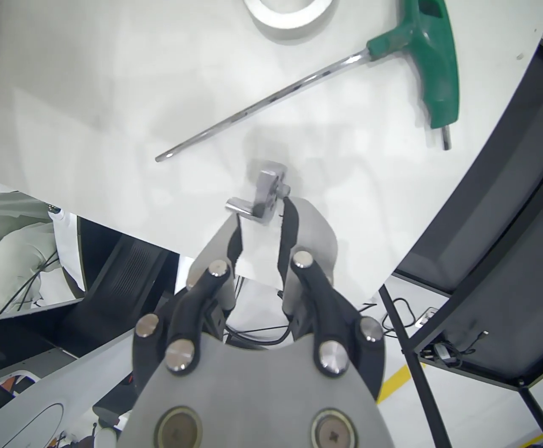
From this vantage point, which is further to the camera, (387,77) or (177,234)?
(177,234)

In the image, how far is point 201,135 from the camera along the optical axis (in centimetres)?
14.0

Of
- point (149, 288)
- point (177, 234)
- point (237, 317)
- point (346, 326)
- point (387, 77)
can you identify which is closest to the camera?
point (346, 326)

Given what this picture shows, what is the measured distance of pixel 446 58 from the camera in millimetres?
87

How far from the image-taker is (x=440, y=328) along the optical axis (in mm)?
384

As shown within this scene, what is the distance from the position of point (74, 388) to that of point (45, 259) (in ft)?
1.628

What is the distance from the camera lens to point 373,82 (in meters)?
0.109

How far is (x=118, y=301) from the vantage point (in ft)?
1.764

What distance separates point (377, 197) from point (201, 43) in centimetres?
14.8

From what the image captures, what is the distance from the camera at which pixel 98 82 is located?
137 millimetres

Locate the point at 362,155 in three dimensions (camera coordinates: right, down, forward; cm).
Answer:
(6.1, -3.9, 12.7)

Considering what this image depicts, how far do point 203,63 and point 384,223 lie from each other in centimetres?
16.0

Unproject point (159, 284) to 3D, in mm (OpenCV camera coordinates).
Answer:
(-308, 199, 581)

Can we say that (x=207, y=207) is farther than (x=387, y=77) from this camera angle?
Yes

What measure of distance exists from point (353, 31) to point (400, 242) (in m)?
0.137

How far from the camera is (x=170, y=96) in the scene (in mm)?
133

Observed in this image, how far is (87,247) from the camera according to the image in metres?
0.559
